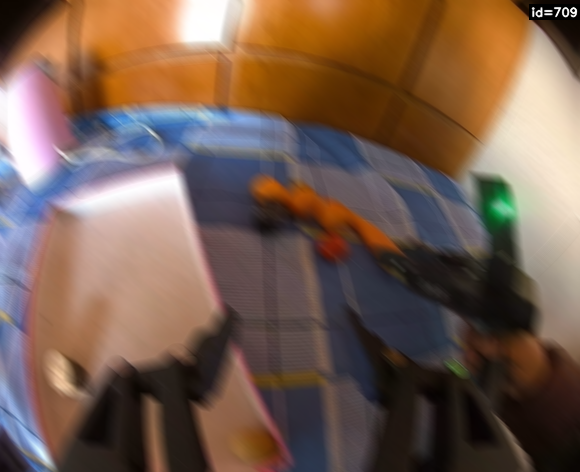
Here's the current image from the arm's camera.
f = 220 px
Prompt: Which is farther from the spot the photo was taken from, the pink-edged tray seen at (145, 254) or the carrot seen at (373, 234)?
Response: the carrot

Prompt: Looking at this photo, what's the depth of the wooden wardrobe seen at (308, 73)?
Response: 34.1cm

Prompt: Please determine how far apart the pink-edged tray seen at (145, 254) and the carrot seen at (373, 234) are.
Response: 25.1cm

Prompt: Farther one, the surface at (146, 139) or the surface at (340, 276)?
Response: the surface at (146, 139)

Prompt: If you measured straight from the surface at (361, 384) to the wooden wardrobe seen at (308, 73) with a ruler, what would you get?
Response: 49.4cm

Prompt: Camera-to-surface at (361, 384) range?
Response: 7.2cm

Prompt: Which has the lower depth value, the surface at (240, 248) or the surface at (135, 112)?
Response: the surface at (240, 248)

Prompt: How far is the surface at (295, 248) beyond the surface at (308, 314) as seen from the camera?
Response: 4.7cm

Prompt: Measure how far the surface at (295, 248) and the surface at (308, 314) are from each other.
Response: 7.5cm

